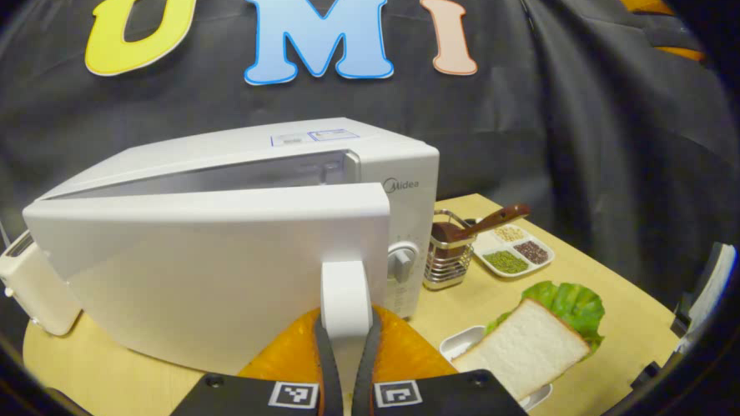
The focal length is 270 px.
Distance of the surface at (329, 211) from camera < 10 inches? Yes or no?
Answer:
yes
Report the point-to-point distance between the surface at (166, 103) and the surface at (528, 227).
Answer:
35.6 inches
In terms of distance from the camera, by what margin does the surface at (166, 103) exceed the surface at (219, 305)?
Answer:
10.5 inches
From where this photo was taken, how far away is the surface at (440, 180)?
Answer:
29.2 inches
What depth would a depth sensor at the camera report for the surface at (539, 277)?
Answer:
16.5 inches
